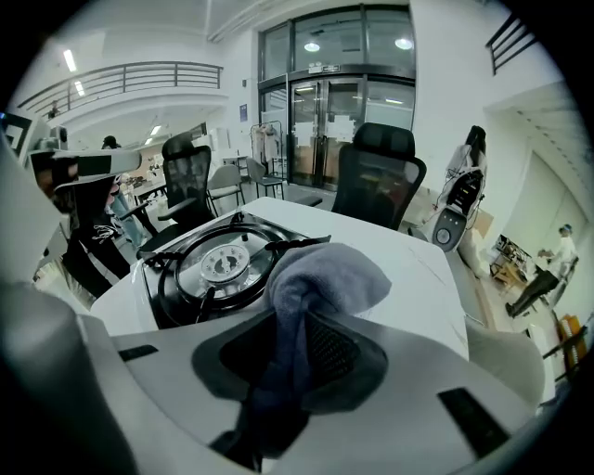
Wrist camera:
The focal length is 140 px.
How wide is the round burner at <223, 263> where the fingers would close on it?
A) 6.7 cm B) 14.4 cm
A) 6.7 cm

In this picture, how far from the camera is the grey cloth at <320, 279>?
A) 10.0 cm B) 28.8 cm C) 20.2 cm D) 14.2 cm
A) 10.0 cm

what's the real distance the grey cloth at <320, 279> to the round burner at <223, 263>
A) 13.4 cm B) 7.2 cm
A) 13.4 cm

